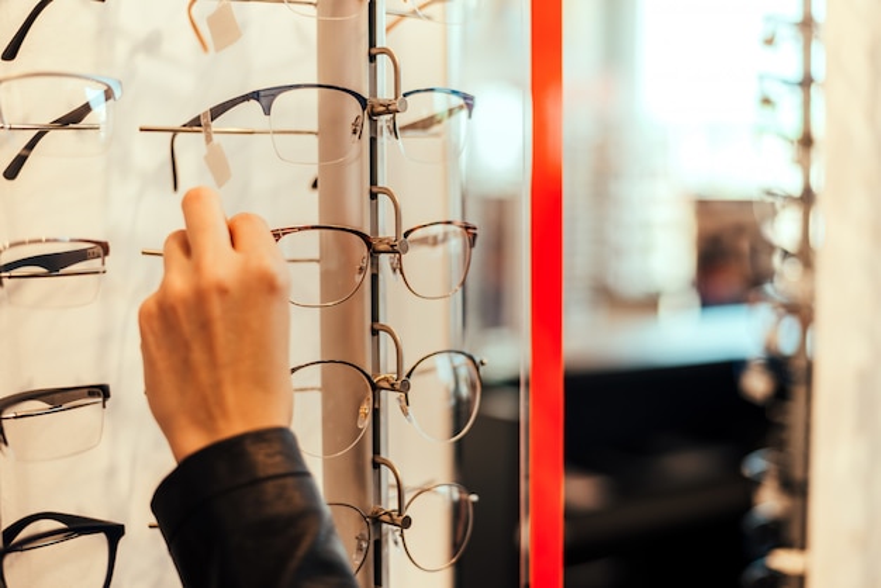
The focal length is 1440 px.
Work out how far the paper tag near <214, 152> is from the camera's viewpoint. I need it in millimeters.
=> I'd say 720 millimeters.
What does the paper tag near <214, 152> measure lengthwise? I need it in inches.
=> I'd put the paper tag near <214, 152> at 1.5 inches.
